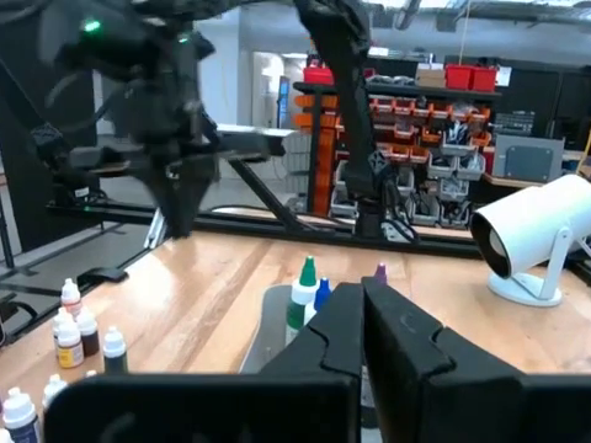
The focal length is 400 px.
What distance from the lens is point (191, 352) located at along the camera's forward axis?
1.358 feet

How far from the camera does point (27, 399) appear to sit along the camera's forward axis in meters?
0.291

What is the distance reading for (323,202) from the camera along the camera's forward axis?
2.650 meters

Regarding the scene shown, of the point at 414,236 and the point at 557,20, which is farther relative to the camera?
the point at 557,20

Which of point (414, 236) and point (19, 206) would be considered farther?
point (19, 206)

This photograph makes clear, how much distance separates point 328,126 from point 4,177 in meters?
1.919

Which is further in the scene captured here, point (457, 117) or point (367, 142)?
point (457, 117)

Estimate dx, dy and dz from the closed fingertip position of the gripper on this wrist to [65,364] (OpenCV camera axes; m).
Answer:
(-0.229, 0.113, 0.273)

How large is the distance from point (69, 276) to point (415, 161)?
2.132 meters

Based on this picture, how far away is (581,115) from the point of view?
3.533 meters

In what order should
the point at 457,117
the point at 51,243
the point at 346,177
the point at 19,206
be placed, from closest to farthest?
the point at 346,177, the point at 457,117, the point at 19,206, the point at 51,243

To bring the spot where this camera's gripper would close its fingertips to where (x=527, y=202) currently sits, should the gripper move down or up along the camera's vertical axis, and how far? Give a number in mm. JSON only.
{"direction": "up", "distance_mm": 45}

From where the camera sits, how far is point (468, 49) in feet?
13.021

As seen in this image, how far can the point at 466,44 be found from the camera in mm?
3974

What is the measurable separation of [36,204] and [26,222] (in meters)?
0.120

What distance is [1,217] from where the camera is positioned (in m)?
2.418

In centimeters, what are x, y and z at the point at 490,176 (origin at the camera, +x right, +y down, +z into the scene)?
(106.3, -24.5, 210.8)

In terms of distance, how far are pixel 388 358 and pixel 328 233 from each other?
67.0 cm

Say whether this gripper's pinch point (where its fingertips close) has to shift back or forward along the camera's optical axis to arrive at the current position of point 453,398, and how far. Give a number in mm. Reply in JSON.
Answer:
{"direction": "back", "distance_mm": 59}

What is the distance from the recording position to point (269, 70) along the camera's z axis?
170.83 inches

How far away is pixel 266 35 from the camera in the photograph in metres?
4.242

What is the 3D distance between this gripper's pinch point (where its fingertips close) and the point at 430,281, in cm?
53.7

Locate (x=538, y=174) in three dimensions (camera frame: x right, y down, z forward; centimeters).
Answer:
(130.3, -25.4, 205.3)

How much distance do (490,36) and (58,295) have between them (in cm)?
428.3

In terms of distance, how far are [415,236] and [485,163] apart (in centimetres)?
168.9

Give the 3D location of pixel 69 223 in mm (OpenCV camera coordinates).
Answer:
(-1588, 13, 2927)

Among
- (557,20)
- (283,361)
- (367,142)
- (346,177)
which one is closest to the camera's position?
(283,361)
